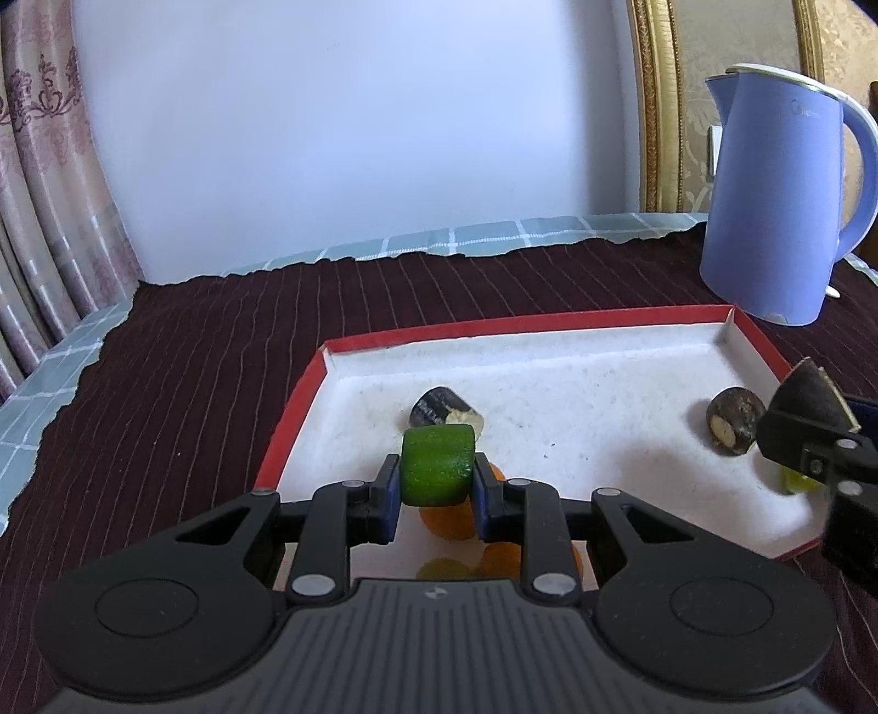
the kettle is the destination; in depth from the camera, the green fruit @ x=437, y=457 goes farther
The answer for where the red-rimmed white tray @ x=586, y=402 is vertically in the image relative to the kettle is down.
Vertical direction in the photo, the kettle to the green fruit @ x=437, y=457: down.
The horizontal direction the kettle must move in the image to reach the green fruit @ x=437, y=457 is left.
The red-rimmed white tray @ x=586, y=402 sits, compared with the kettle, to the left in the photo.
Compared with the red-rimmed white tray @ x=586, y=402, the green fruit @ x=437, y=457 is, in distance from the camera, closer.
